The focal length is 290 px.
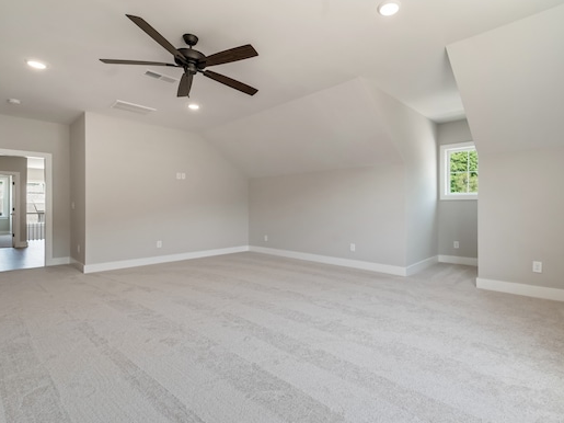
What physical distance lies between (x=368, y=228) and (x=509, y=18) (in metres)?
3.25

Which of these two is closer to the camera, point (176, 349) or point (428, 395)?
point (428, 395)

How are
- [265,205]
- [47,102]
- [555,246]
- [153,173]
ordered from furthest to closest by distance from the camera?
[265,205]
[153,173]
[47,102]
[555,246]

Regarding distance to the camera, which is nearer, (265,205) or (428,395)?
(428,395)

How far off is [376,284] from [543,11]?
328 cm

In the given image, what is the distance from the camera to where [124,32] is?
9.00ft

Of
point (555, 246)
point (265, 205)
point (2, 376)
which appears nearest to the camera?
point (2, 376)

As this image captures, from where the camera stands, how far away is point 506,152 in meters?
3.55

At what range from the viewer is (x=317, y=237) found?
5.77m

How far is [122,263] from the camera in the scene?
17.8 feet

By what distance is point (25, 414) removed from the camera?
162 cm

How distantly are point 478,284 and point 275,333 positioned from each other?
295 centimetres

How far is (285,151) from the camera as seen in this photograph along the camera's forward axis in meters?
5.68

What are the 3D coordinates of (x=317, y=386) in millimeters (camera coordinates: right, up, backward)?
(220, -1072, -1743)

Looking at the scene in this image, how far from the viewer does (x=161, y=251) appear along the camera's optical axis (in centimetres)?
592

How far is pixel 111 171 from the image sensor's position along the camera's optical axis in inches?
210

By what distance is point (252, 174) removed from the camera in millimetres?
7099

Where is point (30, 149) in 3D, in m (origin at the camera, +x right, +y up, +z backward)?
(-4.39, 1.07, -5.50)

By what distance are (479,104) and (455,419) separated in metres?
3.16

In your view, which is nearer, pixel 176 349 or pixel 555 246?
pixel 176 349

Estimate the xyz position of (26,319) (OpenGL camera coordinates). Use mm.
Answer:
(-2468, -1058, -3009)

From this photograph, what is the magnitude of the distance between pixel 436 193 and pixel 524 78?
2959 mm

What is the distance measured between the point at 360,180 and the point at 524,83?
2621mm
